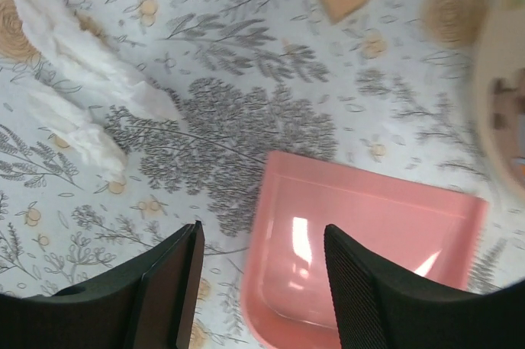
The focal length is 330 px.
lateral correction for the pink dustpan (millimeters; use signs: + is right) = 102
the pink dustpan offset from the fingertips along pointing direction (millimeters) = 42
